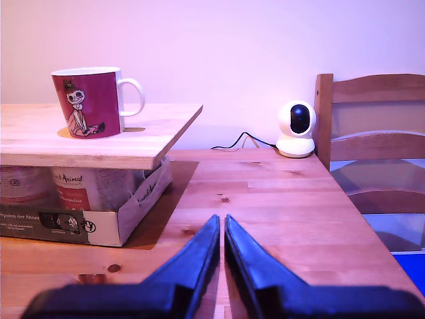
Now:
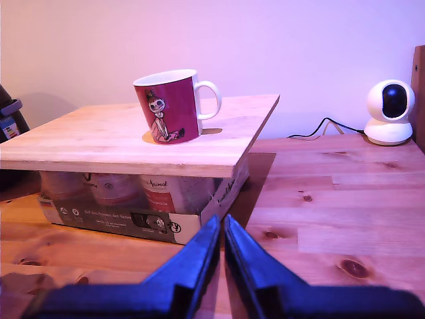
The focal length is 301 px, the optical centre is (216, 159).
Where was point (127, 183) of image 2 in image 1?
[37, 180]
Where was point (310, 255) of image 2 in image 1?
hidden
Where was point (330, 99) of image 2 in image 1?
[248, 115]
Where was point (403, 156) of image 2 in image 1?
[307, 166]
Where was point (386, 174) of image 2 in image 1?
[292, 180]
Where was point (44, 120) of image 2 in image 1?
out of view
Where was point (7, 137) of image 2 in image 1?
out of view
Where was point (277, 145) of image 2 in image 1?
[201, 155]
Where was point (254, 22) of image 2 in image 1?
[180, 37]
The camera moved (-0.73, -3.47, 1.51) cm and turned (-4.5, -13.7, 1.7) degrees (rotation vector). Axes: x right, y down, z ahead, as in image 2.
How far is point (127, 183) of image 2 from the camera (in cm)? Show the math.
Same point in image 1: (37, 180)
Lens distortion: small
Corrected for the turn = (37, 180) rotated by (4.5, 13.7, -1.7) degrees = (124, 159)
Parallax in y = 159 - 183 = -24 px
Pixels from centre = 159 - 159 = 0 px
Depth = (focal length · move down - pixels from centre · move ahead) / parallax = (301 · (-3.47) - 0 · 1.51) / (-24) = (-1044.47 - 0) / (-24) = -1044.47 / (-24) = 43.5 cm
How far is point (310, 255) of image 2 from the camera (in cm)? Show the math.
Same point in image 1: hidden, so can't triangulate
Depth by eye ≈ 37.5 cm
